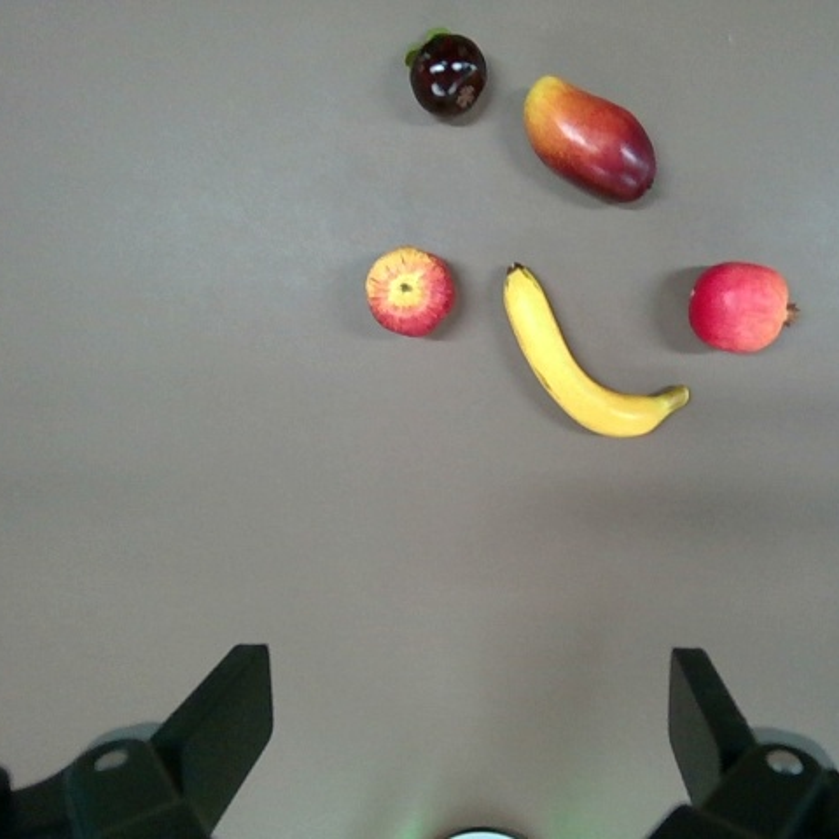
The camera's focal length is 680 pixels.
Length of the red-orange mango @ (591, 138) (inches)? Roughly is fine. 5in.
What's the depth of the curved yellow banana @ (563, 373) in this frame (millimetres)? 573mm.
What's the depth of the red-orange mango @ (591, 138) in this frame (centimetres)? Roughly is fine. 52cm.
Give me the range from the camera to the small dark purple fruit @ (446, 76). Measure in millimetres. 520mm.
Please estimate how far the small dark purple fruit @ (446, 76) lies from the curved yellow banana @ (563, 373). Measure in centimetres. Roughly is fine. 25cm.
